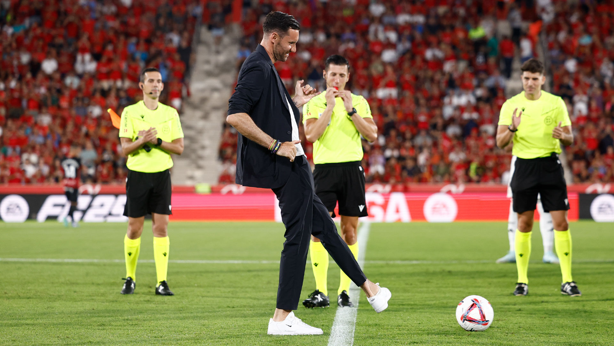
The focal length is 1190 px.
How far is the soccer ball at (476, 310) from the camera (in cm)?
910.9
